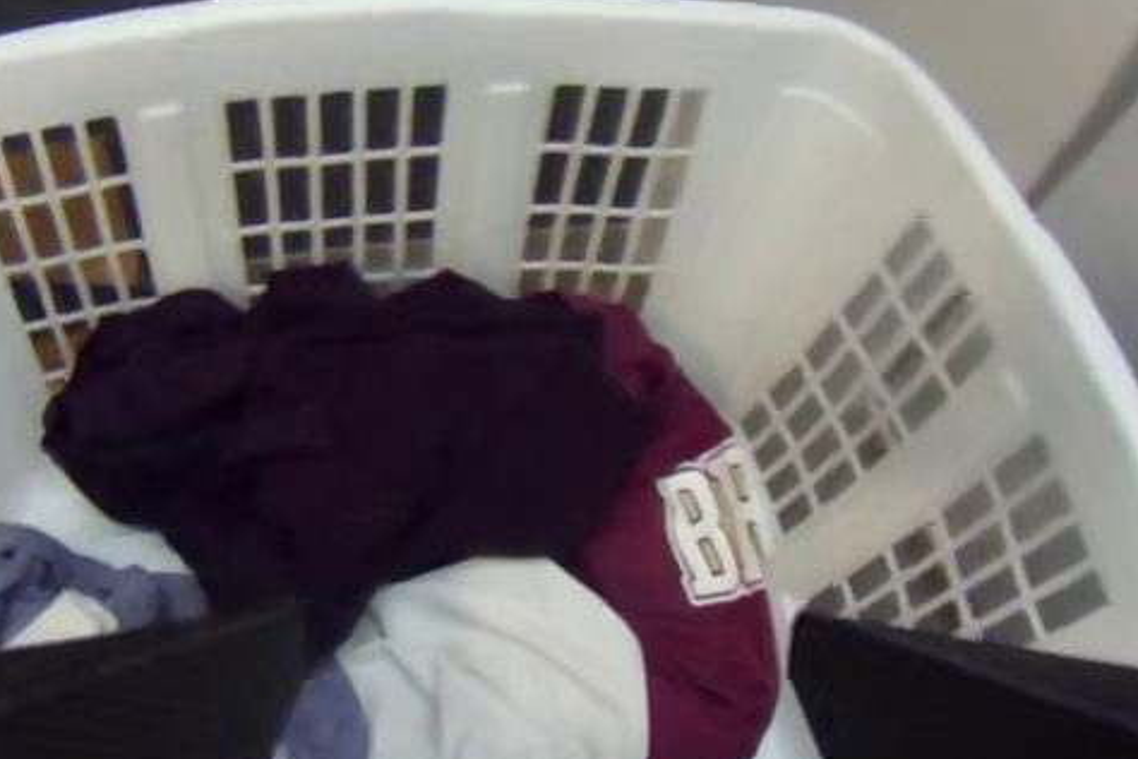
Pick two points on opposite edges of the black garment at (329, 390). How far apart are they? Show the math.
Physical span: about 16.1 cm
Edge pixels: (282, 274), (407, 578)
Span in pixels = sqrt((407 - 282)^2 + (578 - 274)^2) = 329 px
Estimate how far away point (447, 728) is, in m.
0.370
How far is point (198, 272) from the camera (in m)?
0.384
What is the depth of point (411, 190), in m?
0.383
